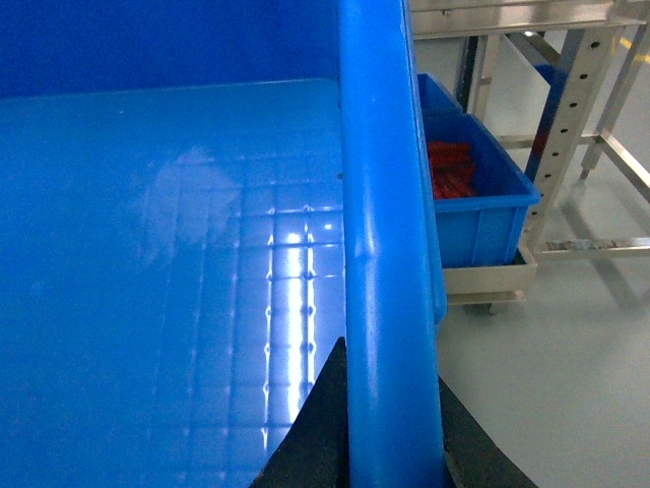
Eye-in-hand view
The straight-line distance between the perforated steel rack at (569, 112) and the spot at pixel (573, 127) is 4.1 centimetres.
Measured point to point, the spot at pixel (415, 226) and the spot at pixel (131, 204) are 24.6 centimetres apart.
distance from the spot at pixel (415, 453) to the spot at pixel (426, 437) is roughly 0.3 centimetres
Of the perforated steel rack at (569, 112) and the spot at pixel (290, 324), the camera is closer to the spot at pixel (290, 324).
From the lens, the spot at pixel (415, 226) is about 8.0 centimetres away.
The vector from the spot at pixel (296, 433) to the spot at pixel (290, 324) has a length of 17.0 centimetres.
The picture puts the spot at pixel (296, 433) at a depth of 6.8 centimetres.
